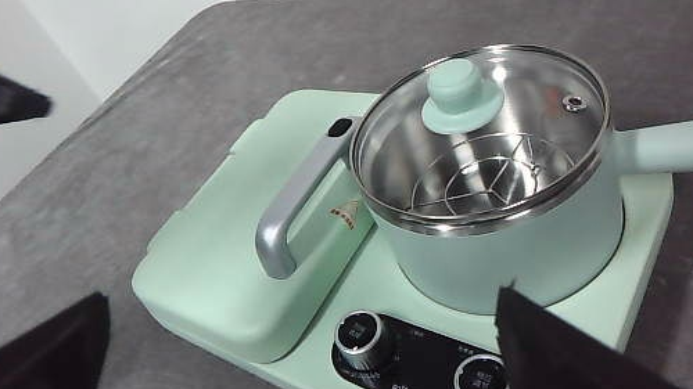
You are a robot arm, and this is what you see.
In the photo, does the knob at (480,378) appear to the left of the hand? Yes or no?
no
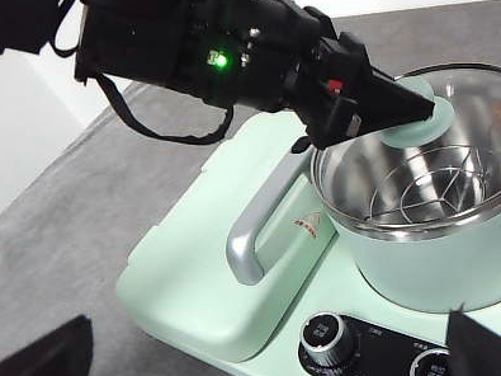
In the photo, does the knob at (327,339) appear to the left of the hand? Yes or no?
no
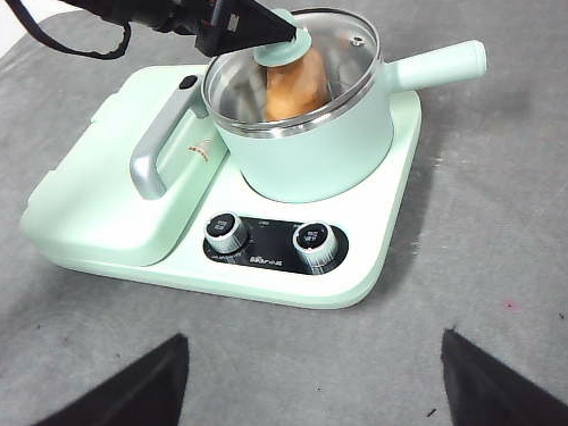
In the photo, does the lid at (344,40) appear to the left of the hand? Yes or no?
no
